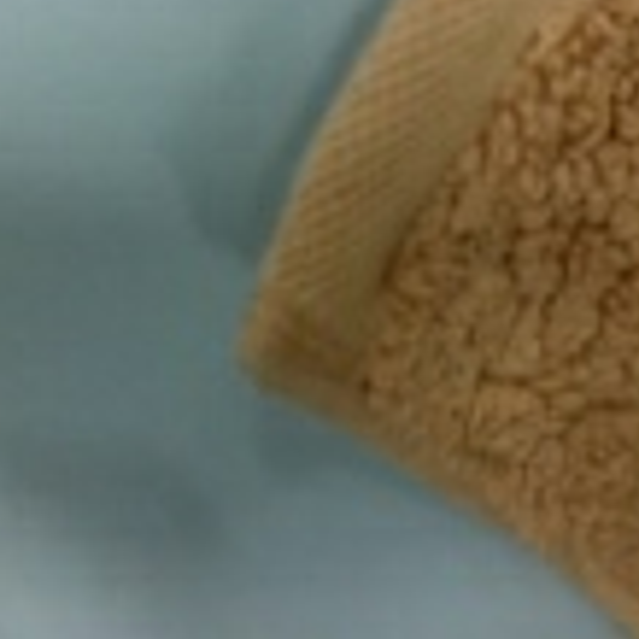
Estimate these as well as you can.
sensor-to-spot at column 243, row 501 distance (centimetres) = 10.3
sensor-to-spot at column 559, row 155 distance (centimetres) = 8.4
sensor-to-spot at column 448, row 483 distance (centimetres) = 9.6
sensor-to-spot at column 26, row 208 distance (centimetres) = 9.0
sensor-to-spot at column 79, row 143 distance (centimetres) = 8.9
